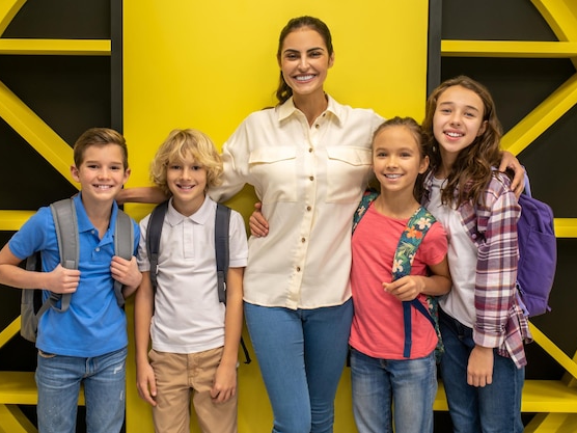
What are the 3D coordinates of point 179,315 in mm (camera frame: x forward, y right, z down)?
(2100, -458, 412)

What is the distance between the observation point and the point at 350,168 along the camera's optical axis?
6.67ft

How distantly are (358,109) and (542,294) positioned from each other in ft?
3.37

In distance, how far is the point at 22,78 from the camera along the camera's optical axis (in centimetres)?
263

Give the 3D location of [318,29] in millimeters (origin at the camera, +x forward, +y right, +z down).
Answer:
(1986, 116, -734)

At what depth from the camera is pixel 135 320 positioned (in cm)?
218

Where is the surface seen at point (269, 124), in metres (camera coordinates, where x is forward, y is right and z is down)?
(2.10, -0.08, -0.38)

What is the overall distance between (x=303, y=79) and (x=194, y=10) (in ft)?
2.27

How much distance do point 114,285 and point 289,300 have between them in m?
0.72

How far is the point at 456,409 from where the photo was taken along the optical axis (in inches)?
82.8

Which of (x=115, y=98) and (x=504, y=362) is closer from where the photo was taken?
(x=504, y=362)

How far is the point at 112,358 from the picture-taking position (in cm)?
208

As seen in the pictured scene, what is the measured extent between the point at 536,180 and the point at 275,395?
1791 mm

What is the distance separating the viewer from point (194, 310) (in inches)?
82.7

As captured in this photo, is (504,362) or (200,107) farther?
(200,107)

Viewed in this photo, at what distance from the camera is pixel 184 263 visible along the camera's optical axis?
2107mm

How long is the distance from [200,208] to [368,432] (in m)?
1.14

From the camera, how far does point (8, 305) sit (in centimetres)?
274

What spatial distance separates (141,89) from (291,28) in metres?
0.76

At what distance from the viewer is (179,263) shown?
83.0 inches
